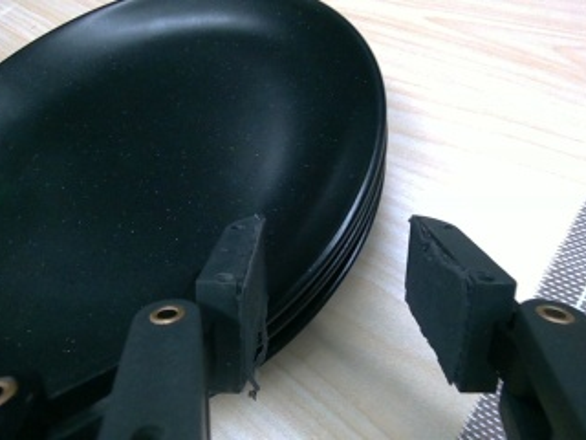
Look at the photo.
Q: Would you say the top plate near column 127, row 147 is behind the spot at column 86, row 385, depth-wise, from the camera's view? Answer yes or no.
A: Yes
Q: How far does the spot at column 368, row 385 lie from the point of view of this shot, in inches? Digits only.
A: 5.4
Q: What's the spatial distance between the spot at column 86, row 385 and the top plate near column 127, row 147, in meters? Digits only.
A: 0.159
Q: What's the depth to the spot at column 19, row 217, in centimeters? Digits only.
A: 19.0
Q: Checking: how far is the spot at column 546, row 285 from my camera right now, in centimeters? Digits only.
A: 14.1
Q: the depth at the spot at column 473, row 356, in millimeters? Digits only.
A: 70
